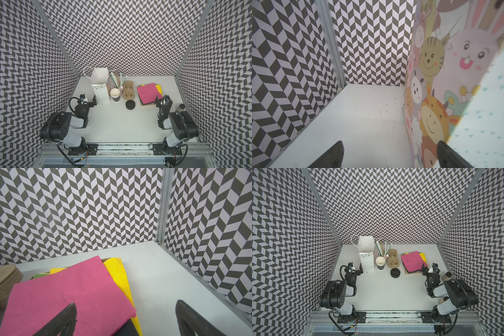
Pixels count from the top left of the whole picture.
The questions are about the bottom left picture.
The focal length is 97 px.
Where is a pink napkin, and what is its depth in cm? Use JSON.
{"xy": [71, 294], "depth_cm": 20.4}
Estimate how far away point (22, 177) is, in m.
0.331
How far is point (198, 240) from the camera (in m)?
0.358
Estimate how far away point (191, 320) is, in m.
0.069
